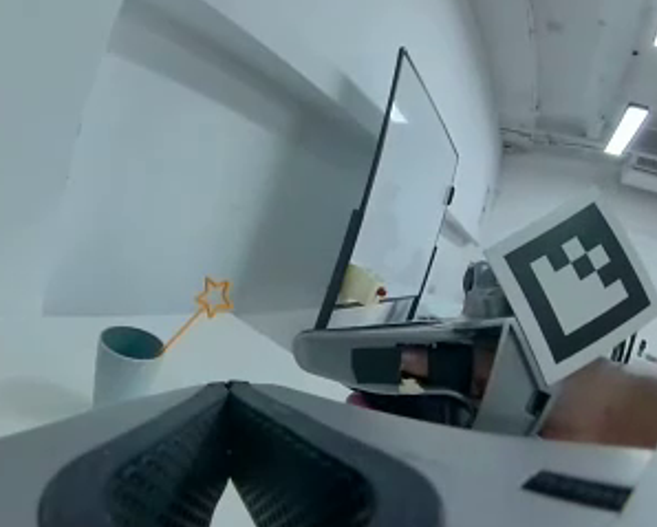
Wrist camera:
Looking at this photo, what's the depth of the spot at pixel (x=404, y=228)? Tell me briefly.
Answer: The depth is 1.44 m.
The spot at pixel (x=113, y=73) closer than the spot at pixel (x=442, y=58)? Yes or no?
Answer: Yes
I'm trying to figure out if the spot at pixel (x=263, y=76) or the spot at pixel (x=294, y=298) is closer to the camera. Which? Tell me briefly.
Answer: It looks like the spot at pixel (x=263, y=76) is nearer.
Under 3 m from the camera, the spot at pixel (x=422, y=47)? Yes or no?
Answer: Yes
